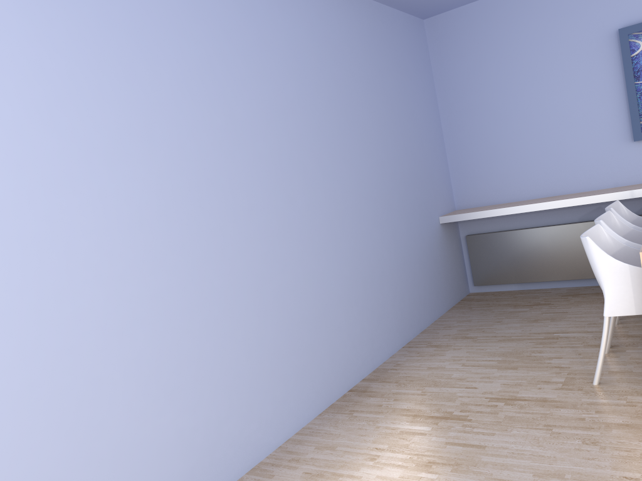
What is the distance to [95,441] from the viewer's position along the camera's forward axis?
2086 millimetres

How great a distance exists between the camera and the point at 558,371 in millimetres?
3224

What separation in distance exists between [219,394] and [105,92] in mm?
1438

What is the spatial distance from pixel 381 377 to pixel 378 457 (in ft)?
3.45

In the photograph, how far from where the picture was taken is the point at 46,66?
2.09 meters

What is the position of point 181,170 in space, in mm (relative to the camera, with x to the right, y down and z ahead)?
(-649, -328, 2586)

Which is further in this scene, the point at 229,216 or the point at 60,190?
the point at 229,216

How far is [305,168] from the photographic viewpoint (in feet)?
11.2

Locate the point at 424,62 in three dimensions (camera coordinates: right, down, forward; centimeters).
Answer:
(97, -167, 521)

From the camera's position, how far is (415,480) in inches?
93.3

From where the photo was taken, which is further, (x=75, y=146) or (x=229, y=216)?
(x=229, y=216)

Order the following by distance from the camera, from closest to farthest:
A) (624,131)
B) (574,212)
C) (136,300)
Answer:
1. (136,300)
2. (624,131)
3. (574,212)

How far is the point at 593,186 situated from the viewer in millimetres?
4784

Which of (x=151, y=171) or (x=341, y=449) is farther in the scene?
(x=341, y=449)

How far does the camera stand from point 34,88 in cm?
204

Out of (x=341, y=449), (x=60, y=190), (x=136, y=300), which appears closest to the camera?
(x=60, y=190)

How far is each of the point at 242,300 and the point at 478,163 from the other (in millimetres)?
3274

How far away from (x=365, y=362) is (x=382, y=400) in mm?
486

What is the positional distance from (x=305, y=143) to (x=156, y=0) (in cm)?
121

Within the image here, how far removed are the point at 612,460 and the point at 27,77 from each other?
2.69 meters

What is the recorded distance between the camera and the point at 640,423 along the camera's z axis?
8.13ft

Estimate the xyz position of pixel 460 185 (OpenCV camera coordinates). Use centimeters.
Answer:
(136, -54, 542)

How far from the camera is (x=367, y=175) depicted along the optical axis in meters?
4.06
